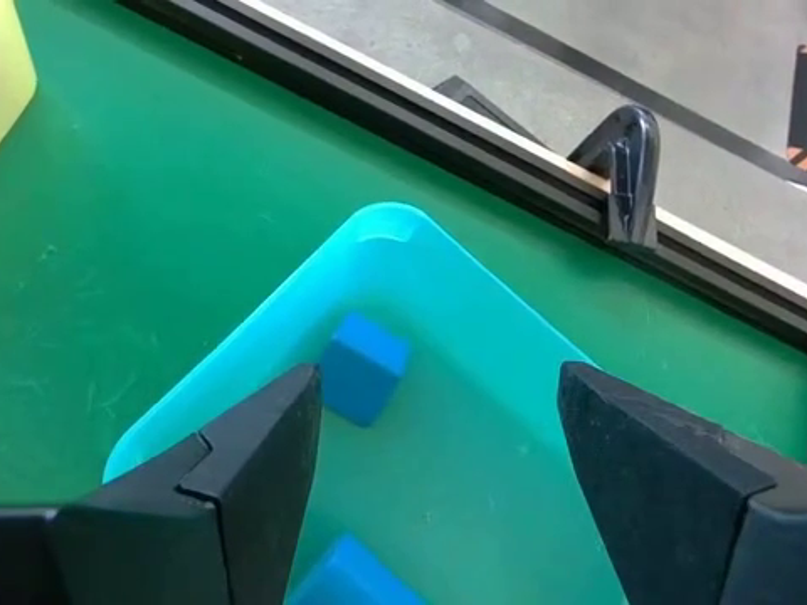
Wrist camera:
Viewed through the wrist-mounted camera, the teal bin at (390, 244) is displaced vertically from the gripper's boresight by 0.6 cm up.
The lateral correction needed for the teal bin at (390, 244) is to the left.
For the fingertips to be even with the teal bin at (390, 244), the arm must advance 9.3 cm.
